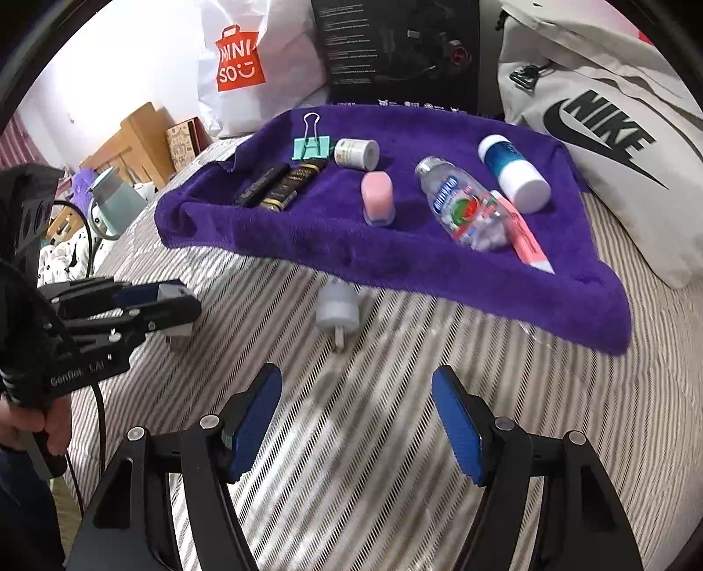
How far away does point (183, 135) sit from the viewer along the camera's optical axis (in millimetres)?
549

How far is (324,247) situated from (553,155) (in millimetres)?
233

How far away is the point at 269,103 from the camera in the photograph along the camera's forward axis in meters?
0.296

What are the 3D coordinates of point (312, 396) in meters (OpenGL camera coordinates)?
(-0.023, -0.052, -0.135)

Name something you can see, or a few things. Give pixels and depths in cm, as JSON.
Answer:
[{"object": "USB plug", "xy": [337, 310], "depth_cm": 13.6}]

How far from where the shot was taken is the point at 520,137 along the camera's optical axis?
0.201 m

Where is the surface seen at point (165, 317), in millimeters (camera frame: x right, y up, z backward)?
(-115, -11, -133)

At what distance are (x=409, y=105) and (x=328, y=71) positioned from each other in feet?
0.414

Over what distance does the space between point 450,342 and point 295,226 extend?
0.366 feet

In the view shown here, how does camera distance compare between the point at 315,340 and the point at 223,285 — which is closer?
the point at 315,340

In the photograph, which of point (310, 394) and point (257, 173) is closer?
point (310, 394)

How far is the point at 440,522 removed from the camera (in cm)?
9.0

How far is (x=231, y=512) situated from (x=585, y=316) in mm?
170

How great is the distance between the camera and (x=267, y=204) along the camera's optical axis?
0.208m

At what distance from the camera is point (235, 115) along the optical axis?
0.311 metres

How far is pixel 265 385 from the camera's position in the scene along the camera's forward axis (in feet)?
0.311

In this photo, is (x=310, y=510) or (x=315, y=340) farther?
(x=315, y=340)

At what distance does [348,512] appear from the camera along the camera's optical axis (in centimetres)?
9.9
